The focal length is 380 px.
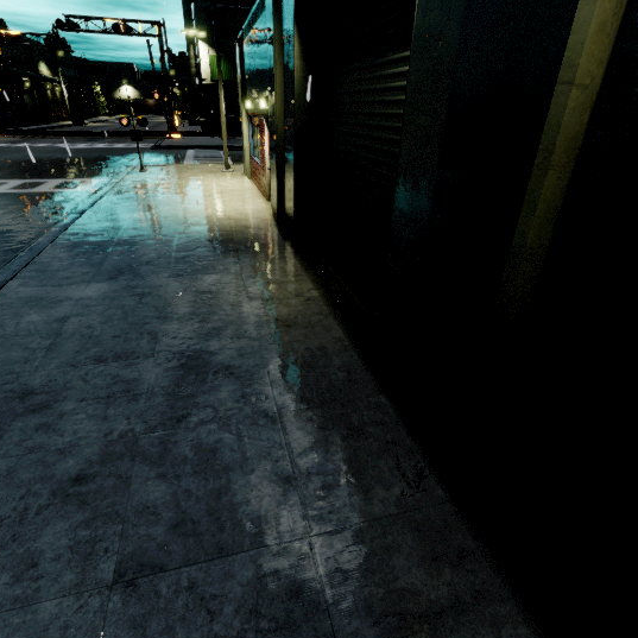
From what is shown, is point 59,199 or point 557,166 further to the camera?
point 59,199

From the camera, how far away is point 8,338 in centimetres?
472

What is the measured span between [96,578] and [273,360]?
252 cm

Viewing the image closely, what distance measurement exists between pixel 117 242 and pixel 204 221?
2.37 meters

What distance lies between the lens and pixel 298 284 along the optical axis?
6.43m

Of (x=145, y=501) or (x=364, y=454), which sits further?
(x=364, y=454)

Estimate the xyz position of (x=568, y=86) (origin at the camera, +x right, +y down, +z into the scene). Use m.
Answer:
(1.17, -1.09, 1.78)

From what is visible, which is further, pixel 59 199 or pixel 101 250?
pixel 59 199

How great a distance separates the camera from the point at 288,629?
7.18 feet

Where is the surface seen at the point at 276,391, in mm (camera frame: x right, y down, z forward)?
(-454, 756, 3989)

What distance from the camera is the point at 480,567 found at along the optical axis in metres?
2.52

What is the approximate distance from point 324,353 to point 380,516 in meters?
2.13

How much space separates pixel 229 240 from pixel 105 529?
6648mm

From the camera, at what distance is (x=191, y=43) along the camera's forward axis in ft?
137

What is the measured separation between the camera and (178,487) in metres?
2.96

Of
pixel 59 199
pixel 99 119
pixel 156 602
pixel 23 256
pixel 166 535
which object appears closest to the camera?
pixel 156 602

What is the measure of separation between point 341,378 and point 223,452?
4.93 feet

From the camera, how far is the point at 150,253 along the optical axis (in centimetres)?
756

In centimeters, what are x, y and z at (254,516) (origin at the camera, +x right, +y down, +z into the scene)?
(-47, 143, 277)

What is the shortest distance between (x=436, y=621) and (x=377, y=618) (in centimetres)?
34

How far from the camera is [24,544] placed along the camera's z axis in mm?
2540

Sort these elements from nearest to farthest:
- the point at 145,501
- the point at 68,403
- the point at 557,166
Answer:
the point at 557,166 < the point at 145,501 < the point at 68,403

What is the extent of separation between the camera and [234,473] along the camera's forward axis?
309 centimetres
